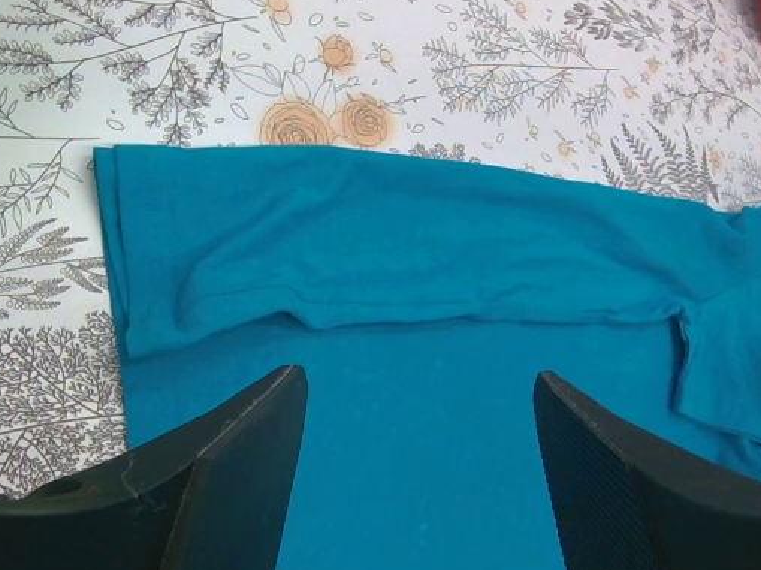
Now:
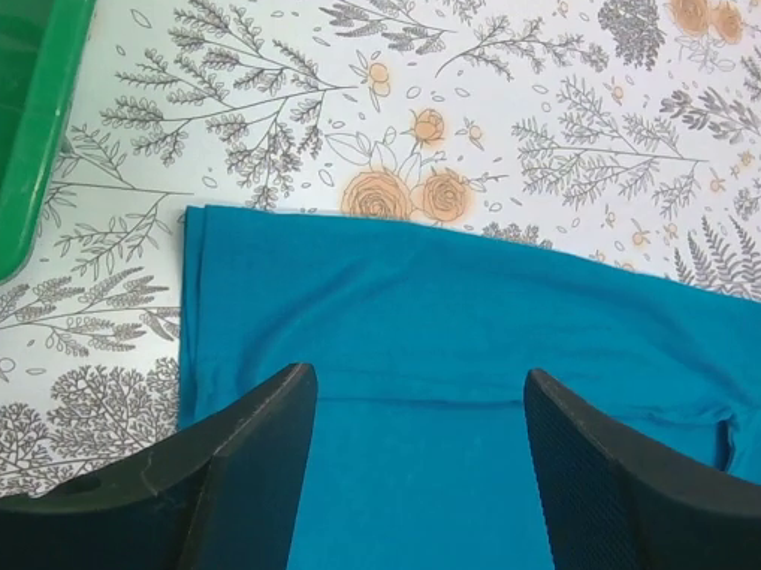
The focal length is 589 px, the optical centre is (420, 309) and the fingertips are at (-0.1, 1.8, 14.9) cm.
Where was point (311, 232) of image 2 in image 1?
[232, 164]
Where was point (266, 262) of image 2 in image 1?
[189, 200]
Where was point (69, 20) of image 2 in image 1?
out of view
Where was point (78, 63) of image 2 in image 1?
out of view
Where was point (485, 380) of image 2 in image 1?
[436, 299]
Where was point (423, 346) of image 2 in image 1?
[367, 270]
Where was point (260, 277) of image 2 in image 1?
[185, 216]
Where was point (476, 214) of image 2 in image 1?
[399, 137]
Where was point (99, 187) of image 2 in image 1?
out of view
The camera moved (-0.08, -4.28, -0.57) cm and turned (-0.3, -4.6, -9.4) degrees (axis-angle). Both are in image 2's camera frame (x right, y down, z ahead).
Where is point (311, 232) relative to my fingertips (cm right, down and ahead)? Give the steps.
Match in image 1: (232, 164)
Lens distortion: small
Without the rotation = (232, 164) rotated by (0.3, 4.6, 9.4) degrees = (308, 139)
Shift in y = 139 - 232 = -93 px
Pixels from centre = 139 - 309 = -170 px
Depth = (focal length × move down - pixels from centre × move ahead) / shift = (589 × (-4.28) - (-170) × (-0.57)) / (-93) = (-2520.92 - 96.9) / (-93) = -2617.82 / (-93) = 28.1 cm
Right of the camera = (x - centre x) × depth / focal length = (311 - 420) × 28.1 / 589 = -5.2 cm
Down from the camera = (y - centre y) × depth / focal length = (232 - 309) × 28.1 / 589 = -3.7 cm
Offset = (right, down, depth) - fingertips = (-5.2, -3.7, 28.1) - (-0.1, 1.8, 14.9) = (-5.1, -5.5, 13.2) cm
Between the fingers? no
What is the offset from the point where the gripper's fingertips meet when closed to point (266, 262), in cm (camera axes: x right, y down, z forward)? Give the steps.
Match in image 1: (189, 200)
Lens distortion: small
Without the rotation = (189, 200) rotated by (0.3, 4.6, 9.4) degrees = (262, 168)
Shift in y = 168 - 262 = -94 px
Pixels from centre = 168 - 309 = -141 px
Depth = (focal length × move down - pixels from centre × move ahead) / shift = (589 × (-4.28) - (-141) × (-0.57)) / (-94) = (-2520.92 - 80.37) / (-94) = -2601.29 / (-94) = 27.7 cm
Right of the camera = (x - centre x) × depth / focal length = (266 - 420) × 27.7 / 589 = -7.2 cm
Down from the camera = (y - centre y) × depth / focal length = (262 - 309) × 27.7 / 589 = -2.2 cm
Offset = (right, down, depth) - fingertips = (-7.2, -2.2, 27.7) - (-0.1, 1.8, 14.9) = (-7.1, -4.0, 12.8) cm
Between the fingers? no
